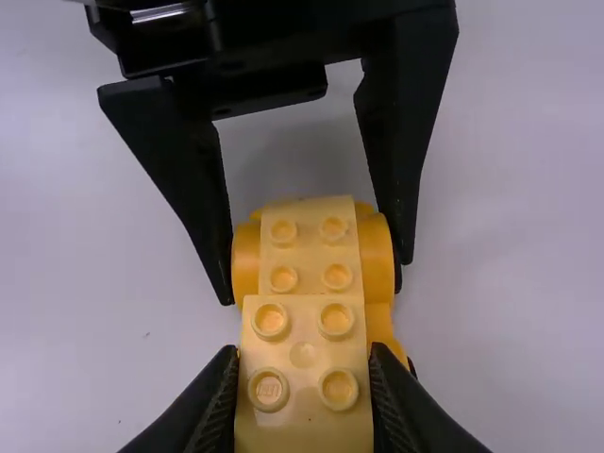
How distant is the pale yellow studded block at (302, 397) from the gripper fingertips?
Approximately 1.1 centimetres.
